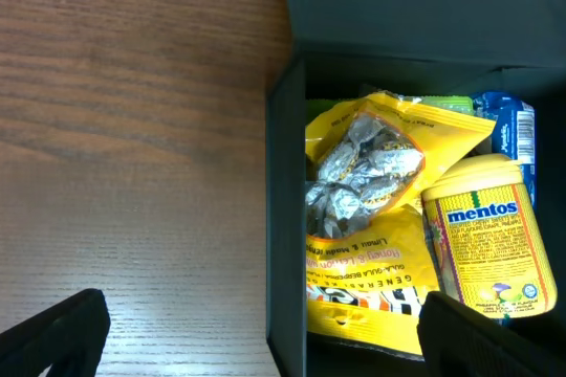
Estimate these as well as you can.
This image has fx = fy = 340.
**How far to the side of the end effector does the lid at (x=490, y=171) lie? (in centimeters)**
13.3 centimeters to the right

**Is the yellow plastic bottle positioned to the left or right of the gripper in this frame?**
right

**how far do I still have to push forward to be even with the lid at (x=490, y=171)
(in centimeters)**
11.0 centimeters

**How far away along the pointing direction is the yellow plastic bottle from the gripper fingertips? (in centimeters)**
8.8 centimeters

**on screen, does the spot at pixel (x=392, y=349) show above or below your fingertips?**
below

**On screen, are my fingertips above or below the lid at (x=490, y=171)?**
below

